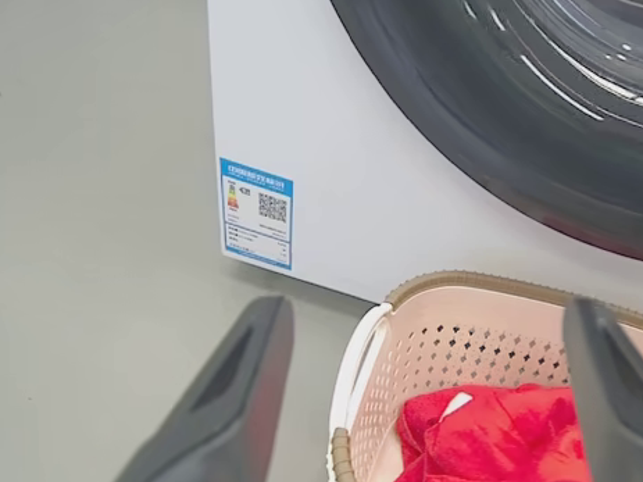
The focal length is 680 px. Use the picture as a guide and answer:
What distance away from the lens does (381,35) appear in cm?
36.0

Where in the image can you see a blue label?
(256, 213)

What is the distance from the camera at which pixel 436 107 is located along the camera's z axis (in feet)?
1.242

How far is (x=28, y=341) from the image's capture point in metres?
0.553

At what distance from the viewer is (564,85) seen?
35.4cm

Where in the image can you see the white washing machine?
[271, 67]

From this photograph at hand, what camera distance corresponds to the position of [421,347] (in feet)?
1.522

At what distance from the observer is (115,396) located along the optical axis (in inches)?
20.88

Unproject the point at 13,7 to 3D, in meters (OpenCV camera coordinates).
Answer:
(-0.357, -0.275, 0.842)

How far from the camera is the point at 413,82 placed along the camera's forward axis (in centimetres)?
37.3

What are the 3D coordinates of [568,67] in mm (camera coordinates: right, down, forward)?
(136, -95, 352)

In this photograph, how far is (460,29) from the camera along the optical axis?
1.152 feet
